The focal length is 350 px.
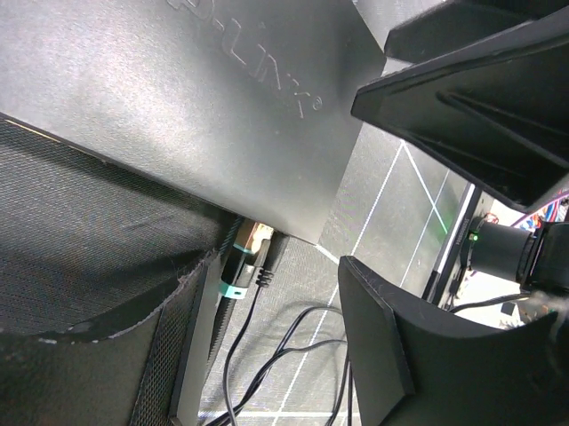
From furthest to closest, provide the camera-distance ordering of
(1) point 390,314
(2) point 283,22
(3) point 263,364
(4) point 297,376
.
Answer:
(4) point 297,376
(3) point 263,364
(2) point 283,22
(1) point 390,314

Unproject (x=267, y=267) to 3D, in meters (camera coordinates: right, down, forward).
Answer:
(-0.008, 0.025, 0.163)

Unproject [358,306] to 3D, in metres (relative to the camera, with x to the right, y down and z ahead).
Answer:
(0.023, 0.029, 0.109)

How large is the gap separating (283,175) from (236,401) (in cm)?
13.1

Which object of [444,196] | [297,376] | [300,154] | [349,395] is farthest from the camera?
[444,196]

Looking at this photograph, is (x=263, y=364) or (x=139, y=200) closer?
(x=139, y=200)

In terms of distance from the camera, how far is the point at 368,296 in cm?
9.7

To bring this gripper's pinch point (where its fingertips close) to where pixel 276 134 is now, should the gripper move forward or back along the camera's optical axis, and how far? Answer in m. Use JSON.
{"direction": "back", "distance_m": 0.018}

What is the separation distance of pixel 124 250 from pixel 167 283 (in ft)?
0.100

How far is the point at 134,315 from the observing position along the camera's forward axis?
0.080 meters

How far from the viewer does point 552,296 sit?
1.121 feet

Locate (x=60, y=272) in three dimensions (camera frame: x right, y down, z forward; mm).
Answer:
(-72, 18, 110)

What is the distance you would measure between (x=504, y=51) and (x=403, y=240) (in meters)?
0.213

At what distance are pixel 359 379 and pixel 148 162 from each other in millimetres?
92

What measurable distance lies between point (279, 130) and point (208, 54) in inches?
1.53

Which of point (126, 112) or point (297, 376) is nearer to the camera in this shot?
point (126, 112)

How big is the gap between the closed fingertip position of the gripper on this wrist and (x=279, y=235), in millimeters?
16

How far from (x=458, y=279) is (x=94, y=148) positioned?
432 millimetres

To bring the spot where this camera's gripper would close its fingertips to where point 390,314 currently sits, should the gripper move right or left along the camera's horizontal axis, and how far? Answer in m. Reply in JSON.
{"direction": "right", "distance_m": 0.028}

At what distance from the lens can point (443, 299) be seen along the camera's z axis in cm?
39.6

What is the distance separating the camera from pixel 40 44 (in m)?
0.076

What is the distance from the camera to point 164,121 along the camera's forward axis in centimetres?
9.9

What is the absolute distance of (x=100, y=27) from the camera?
82mm

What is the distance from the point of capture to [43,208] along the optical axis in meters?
0.103

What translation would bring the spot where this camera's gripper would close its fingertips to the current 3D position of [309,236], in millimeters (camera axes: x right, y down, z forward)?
(15, -8, 14)

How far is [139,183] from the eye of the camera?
0.401 ft

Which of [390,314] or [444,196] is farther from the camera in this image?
[444,196]
